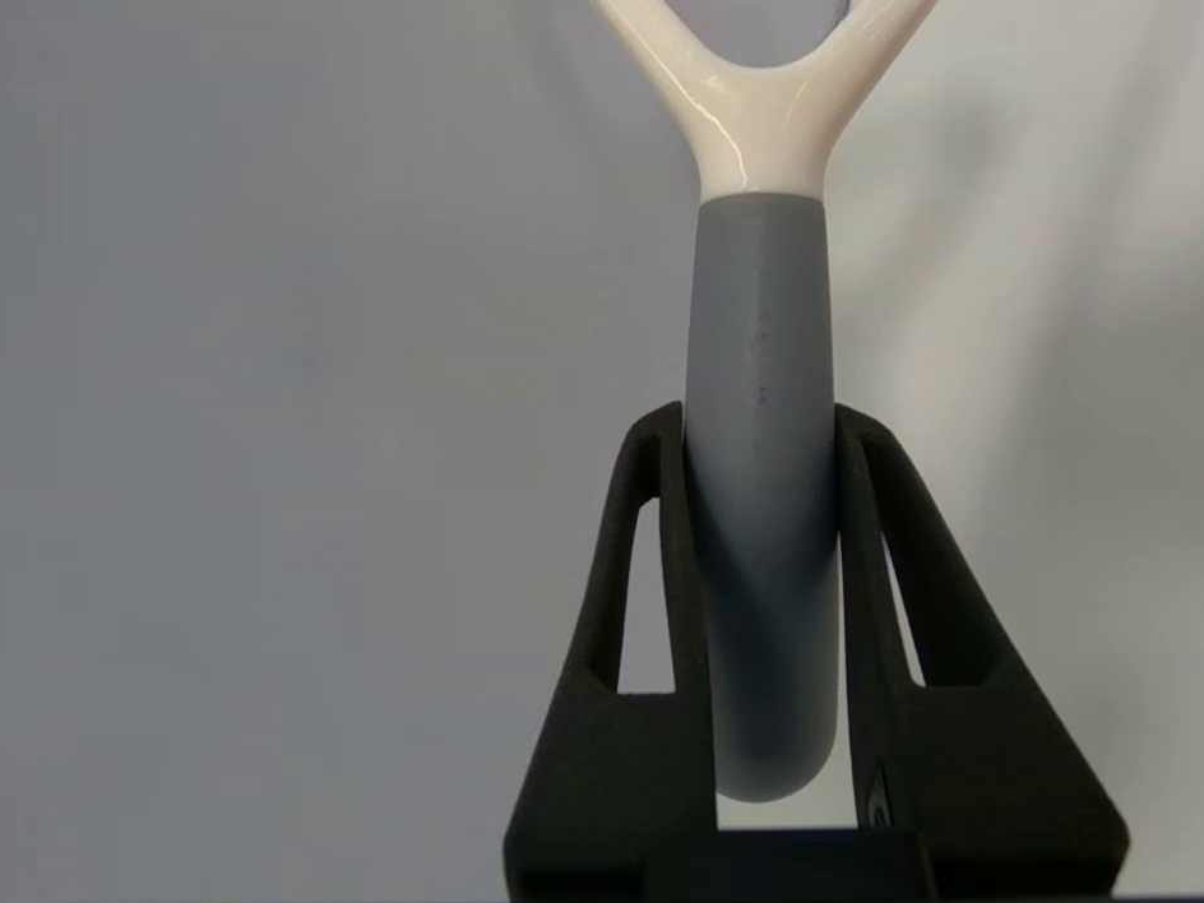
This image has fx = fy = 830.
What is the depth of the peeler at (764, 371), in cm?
11.2
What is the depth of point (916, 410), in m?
0.222
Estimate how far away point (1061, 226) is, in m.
0.185
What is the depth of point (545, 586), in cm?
23.8
